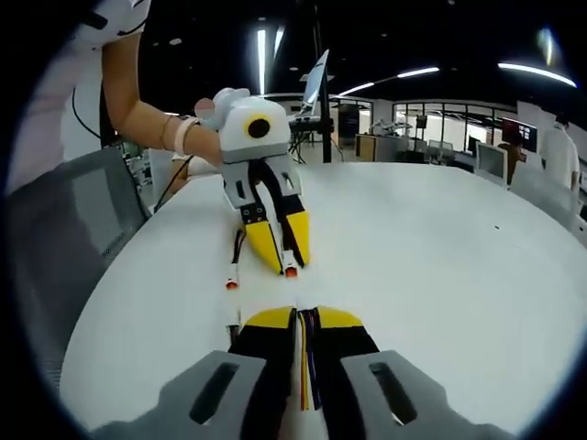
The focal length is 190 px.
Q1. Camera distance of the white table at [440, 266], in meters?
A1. 0.157 meters

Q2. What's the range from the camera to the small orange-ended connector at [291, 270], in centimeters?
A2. 16.4 centimeters

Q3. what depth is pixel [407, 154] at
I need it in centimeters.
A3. 393.8 centimeters

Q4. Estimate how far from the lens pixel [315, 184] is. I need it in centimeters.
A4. 40.1 centimeters

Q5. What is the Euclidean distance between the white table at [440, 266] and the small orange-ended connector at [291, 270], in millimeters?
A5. 152 millimeters

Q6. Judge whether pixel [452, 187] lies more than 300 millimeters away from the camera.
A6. yes

